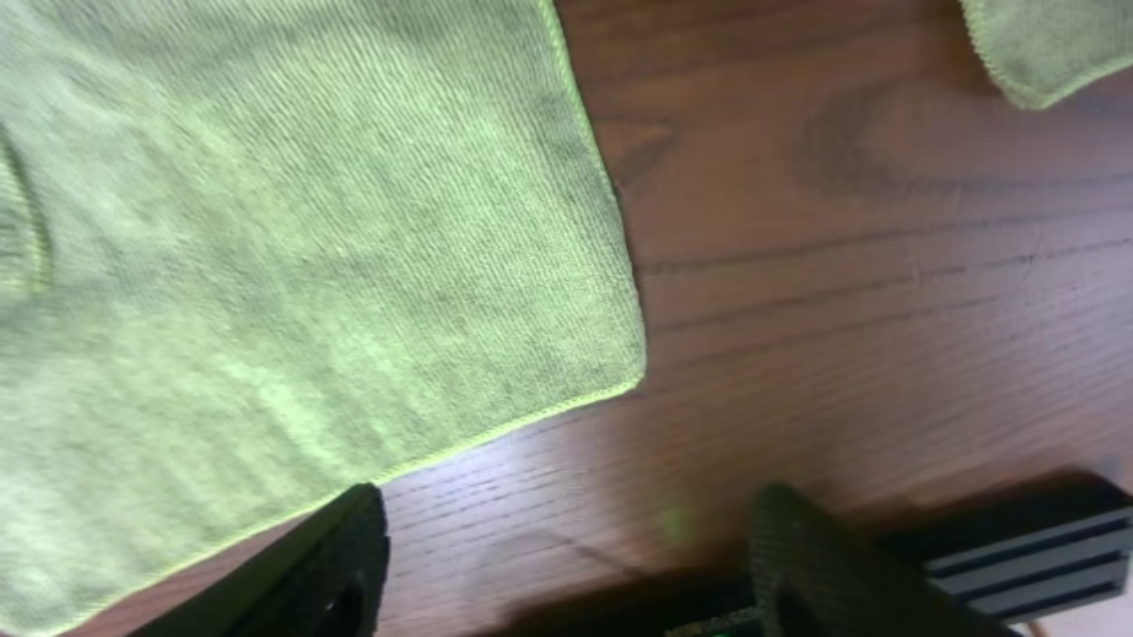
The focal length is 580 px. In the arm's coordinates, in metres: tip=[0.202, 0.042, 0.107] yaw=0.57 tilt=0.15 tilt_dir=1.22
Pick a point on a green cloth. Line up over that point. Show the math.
Green cloth: at (316, 280)
Going straight down, the gripper lands at: (521, 300)
Error right in the picture ≈ -0.071 m
Error up in the picture ≈ 0.009 m
Picture right, in the arm's axes = (cos(yaw), sin(yaw)) = (cos(0.57), sin(0.57)) = (0.842, 0.540)
Picture up, in the arm's axes = (-sin(yaw), cos(yaw)) = (-0.540, 0.842)
Move = error right × picture right + error up × picture up = -0.071 × (0.842, 0.540) + 0.009 × (-0.540, 0.842) = (-0.065, -0.031) m
Target = tip + move = (0.202, 0.042) + (-0.065, -0.031) = (0.137, 0.011) m
Distance to move = √((-0.065)² + (-0.031)²) = 0.072 m
Lined up before the move (within 0.02 m)? 0.072 ≥ 0.02, so no
